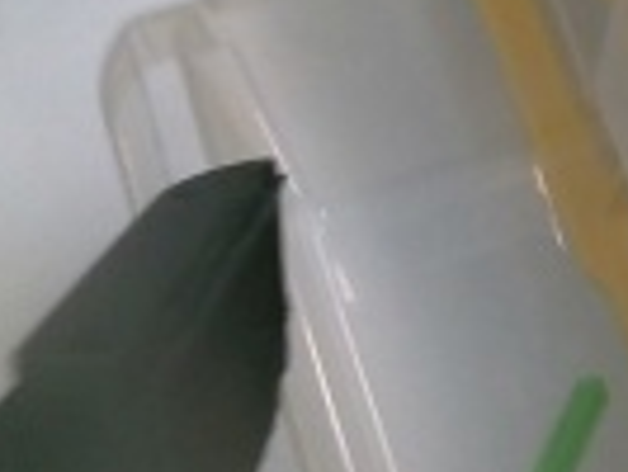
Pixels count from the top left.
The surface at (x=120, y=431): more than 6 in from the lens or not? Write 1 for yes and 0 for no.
0
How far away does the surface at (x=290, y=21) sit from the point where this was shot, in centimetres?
14.3 cm.
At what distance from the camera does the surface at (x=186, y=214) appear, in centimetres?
9.0 cm.
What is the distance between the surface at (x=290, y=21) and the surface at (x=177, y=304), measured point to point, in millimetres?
74 mm.
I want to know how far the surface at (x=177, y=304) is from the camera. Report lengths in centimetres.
7.8 cm.
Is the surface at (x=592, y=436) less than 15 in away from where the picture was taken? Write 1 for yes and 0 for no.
1
